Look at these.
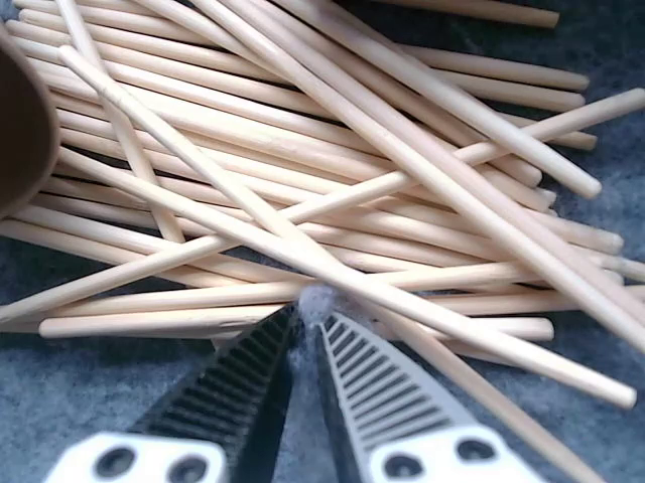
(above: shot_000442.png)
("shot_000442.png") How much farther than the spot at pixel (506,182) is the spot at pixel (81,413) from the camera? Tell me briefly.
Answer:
Close to 0.8 in.
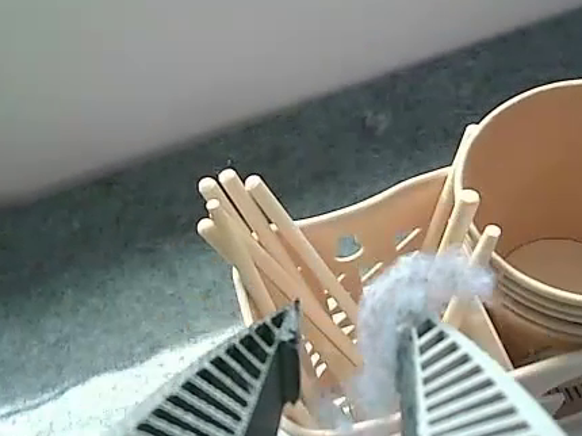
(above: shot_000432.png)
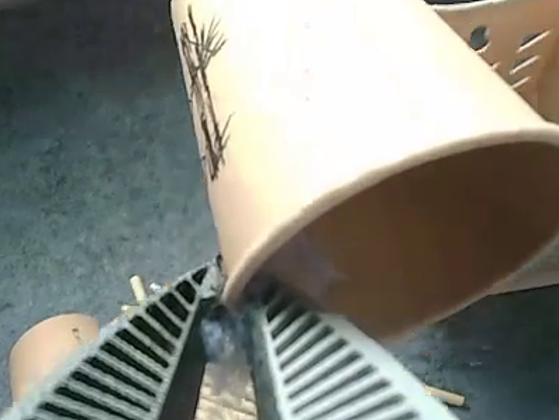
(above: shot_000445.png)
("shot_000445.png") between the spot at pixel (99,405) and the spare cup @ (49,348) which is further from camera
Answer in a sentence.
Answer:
The more distant is the spare cup @ (49,348).
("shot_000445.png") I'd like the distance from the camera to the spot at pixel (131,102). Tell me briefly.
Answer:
Maybe 16.9 in.
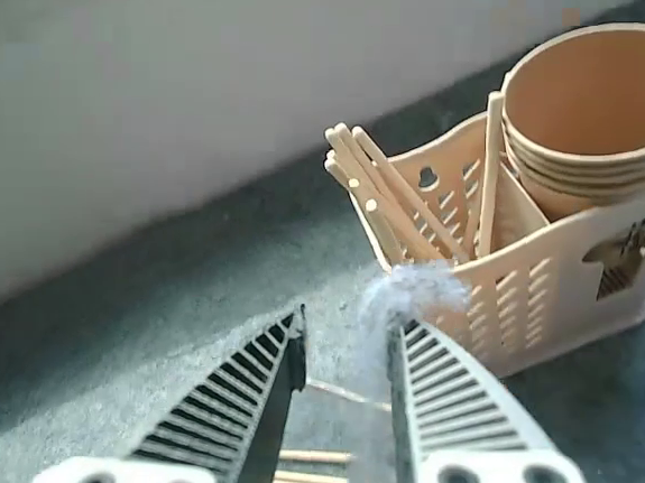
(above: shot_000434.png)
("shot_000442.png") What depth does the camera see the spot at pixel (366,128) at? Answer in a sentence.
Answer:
The depth is 4.8 in.
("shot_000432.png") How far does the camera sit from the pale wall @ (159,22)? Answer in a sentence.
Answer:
I'd say 15.0 in.
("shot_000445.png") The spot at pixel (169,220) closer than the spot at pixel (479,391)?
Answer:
No
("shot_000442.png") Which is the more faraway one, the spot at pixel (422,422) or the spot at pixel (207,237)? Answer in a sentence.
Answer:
It would be the spot at pixel (207,237).
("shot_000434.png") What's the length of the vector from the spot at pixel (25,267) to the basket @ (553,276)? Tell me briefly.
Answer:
~19.9 in
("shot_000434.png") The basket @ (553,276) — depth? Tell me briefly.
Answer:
Maybe 8.9 in.
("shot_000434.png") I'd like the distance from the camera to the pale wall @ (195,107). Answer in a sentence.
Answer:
It's about 17.3 in away.
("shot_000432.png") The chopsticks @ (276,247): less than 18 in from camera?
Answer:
Yes
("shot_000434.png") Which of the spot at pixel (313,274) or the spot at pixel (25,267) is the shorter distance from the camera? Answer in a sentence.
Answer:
The spot at pixel (313,274) is in front.
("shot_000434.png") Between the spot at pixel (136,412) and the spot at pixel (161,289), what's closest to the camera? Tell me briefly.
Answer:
The spot at pixel (136,412), I think.
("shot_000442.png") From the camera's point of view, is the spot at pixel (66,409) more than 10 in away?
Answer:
No
